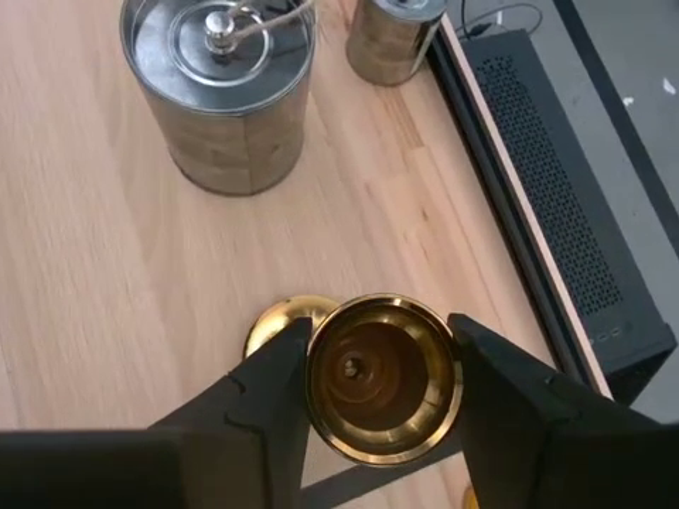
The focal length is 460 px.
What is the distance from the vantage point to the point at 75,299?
235 mm

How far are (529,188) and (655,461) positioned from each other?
646 millimetres

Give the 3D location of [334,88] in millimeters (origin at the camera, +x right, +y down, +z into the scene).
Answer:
(-5, -162, 446)

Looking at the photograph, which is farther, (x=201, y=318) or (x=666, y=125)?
(x=666, y=125)

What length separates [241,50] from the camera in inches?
7.24

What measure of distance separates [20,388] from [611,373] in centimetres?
63.7

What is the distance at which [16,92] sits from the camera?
0.843ft

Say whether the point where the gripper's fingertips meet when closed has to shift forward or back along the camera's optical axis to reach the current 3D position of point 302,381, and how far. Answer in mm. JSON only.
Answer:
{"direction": "back", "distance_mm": 25}

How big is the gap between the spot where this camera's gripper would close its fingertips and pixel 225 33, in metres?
0.138

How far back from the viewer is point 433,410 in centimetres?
9.1

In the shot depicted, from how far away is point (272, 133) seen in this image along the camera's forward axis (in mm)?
201

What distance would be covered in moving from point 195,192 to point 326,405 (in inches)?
7.56

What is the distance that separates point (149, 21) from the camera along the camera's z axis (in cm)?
18.0

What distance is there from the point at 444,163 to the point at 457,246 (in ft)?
0.272

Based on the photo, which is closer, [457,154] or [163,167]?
[163,167]

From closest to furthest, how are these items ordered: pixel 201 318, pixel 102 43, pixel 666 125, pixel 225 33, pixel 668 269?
pixel 225 33 → pixel 201 318 → pixel 102 43 → pixel 668 269 → pixel 666 125

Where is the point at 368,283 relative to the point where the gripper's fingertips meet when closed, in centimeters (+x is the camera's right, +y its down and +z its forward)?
(0.6, -0.3, 14.7)

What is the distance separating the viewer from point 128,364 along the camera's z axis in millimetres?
231

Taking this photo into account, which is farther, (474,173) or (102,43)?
(474,173)

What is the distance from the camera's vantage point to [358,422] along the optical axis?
0.308 ft

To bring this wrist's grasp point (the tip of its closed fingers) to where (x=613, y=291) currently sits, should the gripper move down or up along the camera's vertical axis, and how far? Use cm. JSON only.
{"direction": "down", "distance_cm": 3.2}

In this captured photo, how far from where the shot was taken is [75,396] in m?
0.225

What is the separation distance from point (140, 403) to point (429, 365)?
0.186 m

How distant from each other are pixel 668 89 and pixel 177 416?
6.452 feet

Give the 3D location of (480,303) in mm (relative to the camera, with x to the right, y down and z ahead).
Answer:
(128, 44, 417)

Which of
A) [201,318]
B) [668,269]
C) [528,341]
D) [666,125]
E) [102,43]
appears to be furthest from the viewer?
[666,125]

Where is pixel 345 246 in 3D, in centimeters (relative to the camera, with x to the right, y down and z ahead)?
(0.4, -0.4, 25.9)
